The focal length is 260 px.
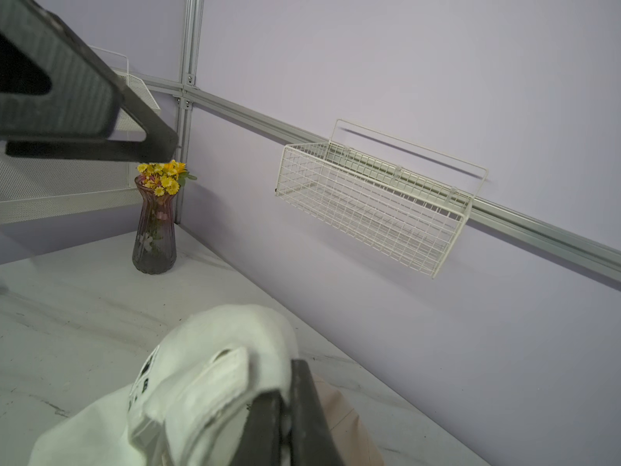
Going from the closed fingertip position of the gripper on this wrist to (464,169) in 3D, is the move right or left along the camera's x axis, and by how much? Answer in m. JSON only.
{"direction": "right", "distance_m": 0.250}

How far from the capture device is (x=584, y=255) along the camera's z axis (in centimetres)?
39.7

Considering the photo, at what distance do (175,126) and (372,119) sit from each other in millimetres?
586

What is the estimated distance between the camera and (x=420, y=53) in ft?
1.422

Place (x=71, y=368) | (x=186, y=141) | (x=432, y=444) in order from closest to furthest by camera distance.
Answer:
(x=71, y=368) < (x=432, y=444) < (x=186, y=141)

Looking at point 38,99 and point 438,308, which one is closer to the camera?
point 38,99

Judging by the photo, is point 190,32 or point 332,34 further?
point 190,32

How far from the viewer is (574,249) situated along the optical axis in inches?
15.79

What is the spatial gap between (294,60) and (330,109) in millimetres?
130

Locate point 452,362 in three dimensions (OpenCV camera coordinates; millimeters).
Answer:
(263, 226, 529)

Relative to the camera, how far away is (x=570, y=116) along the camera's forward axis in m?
0.375

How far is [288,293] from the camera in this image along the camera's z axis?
0.696 m

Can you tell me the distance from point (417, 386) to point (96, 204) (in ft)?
2.536

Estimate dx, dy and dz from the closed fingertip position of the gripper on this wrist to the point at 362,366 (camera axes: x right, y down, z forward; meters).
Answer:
(0.126, 0.240, 0.536)

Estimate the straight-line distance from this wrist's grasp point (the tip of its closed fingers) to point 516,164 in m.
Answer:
0.461

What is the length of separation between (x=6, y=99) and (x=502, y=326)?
0.597 m

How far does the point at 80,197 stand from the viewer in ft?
1.577

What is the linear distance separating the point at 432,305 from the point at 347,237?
0.197 metres

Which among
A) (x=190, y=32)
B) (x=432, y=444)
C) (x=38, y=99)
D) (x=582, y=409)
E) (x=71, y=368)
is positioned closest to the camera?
(x=38, y=99)

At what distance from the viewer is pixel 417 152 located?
18.43 inches

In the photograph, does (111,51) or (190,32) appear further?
(190,32)

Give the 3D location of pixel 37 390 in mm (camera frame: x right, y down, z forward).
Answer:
(-408, 219, 350)

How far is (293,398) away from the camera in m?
0.077

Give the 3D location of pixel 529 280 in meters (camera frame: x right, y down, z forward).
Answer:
(0.331, 0.067, 0.439)

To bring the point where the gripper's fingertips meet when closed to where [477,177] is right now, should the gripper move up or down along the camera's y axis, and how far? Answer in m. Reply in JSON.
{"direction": "up", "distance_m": 0.130}

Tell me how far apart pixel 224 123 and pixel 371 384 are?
684 millimetres

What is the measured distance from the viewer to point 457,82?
0.420 m
